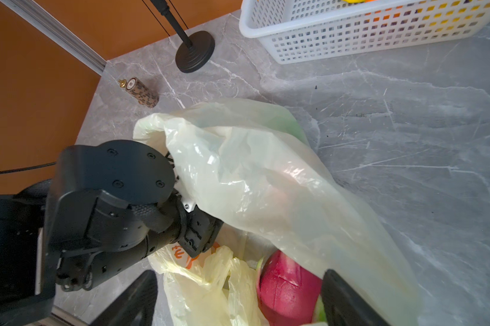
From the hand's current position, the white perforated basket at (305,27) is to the right.
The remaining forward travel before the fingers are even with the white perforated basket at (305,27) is 27.0 cm.
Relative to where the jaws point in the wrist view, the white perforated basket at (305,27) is 12.4 cm up.
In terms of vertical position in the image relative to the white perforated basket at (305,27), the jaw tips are further down.
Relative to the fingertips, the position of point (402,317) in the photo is lower.
